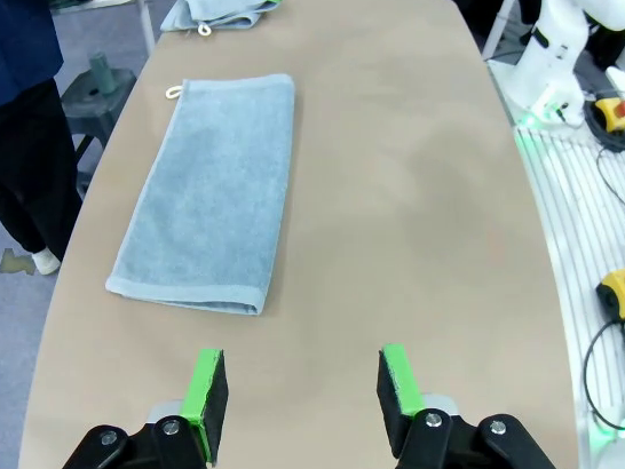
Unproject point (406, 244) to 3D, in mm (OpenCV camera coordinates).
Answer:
(109, 11, 470)

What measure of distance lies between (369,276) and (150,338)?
240mm

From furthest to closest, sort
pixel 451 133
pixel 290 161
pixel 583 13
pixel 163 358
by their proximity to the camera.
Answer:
1. pixel 583 13
2. pixel 451 133
3. pixel 290 161
4. pixel 163 358

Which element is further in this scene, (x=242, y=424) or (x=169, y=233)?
(x=169, y=233)

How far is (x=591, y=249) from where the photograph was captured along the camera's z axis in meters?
0.663

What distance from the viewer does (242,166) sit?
1.679 feet

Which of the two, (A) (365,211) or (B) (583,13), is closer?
(A) (365,211)

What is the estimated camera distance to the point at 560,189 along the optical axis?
2.397 ft

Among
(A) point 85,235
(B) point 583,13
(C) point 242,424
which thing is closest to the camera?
(C) point 242,424

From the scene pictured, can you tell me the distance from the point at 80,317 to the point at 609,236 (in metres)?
0.898

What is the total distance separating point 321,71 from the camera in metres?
0.628

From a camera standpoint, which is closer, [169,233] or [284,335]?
[284,335]

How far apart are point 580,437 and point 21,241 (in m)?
1.545

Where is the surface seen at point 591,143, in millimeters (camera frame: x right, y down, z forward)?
(665, -225, 822)

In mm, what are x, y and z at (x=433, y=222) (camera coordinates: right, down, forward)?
(146, -15, 490)

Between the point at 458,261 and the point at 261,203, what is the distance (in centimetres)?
24.0

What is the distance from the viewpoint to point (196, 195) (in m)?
0.485

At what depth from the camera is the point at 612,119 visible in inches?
31.72

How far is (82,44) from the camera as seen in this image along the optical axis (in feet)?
6.949

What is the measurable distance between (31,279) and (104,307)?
1252 millimetres

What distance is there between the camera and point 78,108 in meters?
1.211

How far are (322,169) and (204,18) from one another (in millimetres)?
397

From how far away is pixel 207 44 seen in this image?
25.99 inches
